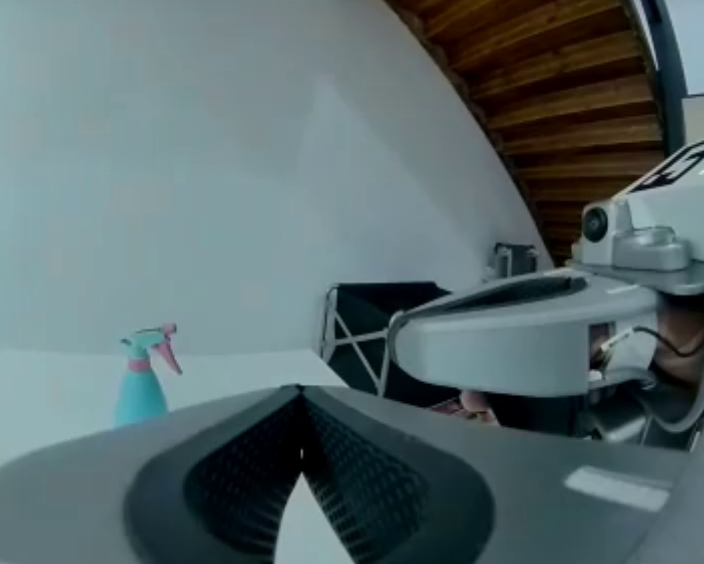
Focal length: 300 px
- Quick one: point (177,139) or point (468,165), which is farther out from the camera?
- Point (468,165).
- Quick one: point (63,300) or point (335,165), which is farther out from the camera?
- Point (335,165).
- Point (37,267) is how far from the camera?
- About 34.6 inches.
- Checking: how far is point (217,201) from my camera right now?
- About 48.8 inches.
